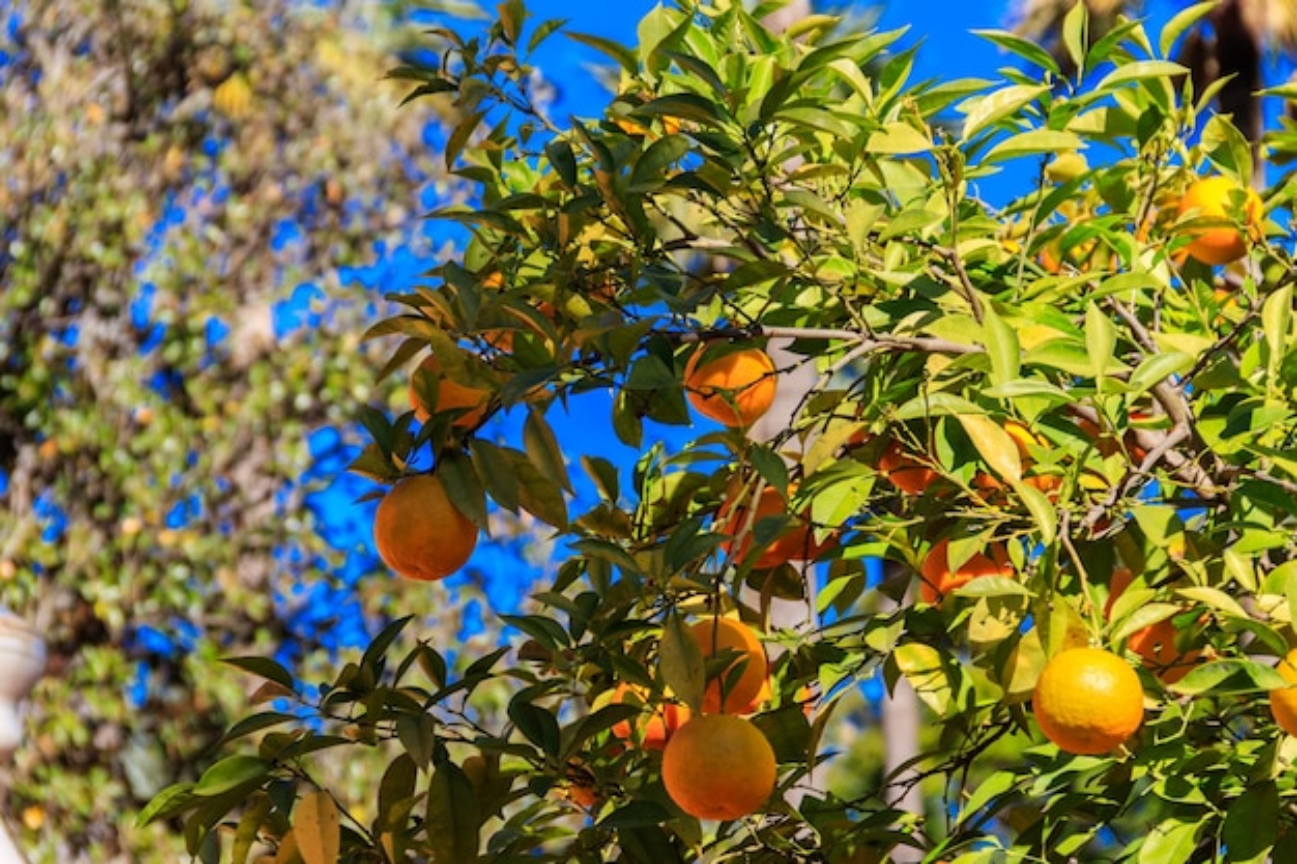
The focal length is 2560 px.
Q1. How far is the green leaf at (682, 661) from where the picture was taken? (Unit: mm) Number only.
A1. 1518

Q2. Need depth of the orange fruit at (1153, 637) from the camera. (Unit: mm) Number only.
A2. 1744

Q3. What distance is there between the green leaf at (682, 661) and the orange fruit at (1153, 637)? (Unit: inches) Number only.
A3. 15.5

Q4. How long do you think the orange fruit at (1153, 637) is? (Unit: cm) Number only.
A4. 8.2

